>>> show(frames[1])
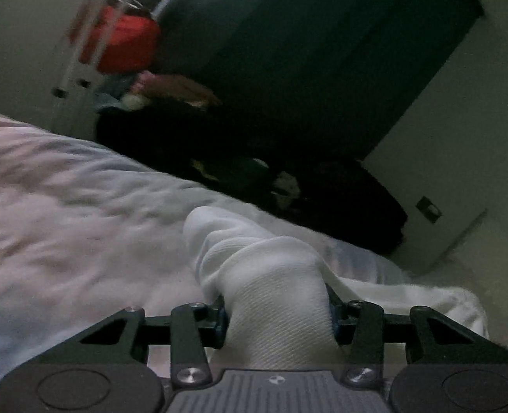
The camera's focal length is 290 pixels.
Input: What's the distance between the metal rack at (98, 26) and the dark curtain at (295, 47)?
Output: 1.00 m
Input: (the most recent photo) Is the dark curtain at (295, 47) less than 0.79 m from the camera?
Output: no
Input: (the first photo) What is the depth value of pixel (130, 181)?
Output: 0.47 m
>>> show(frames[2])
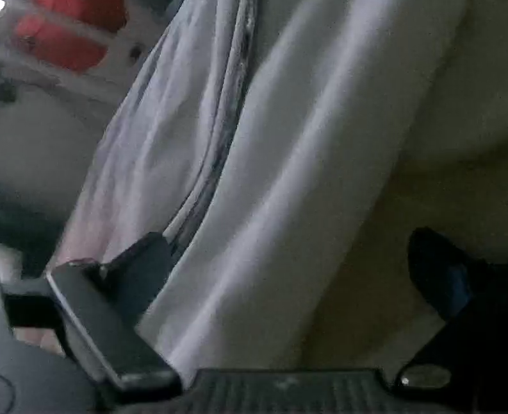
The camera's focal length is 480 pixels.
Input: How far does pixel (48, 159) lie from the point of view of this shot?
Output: 1.68 m
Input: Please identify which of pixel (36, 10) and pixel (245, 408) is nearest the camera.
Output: pixel (245, 408)
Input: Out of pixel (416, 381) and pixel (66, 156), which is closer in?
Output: pixel (416, 381)
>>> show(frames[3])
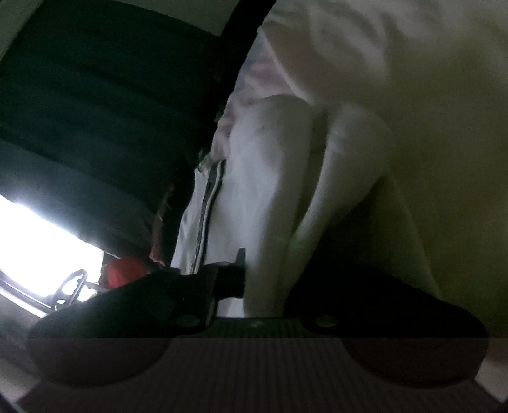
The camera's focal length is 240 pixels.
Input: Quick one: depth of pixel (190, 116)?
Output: 1.39 m
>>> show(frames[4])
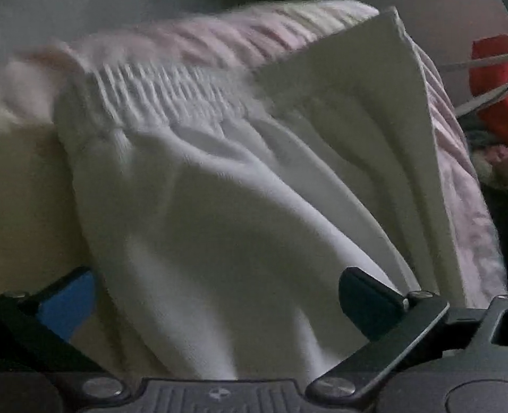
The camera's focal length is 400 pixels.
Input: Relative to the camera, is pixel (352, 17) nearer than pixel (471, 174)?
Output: yes
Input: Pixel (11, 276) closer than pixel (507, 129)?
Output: yes
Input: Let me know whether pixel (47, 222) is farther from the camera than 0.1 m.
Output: yes
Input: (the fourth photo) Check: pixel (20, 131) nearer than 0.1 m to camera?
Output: no
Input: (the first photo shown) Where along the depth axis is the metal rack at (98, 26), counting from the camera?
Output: 0.79 m
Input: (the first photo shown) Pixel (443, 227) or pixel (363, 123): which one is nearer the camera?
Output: pixel (443, 227)
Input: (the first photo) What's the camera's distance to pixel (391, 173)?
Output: 1.76 m
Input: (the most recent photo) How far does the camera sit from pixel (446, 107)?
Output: 0.62 m
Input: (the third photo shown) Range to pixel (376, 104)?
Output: 0.14 m
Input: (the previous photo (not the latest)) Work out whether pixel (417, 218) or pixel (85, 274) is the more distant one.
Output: pixel (85, 274)
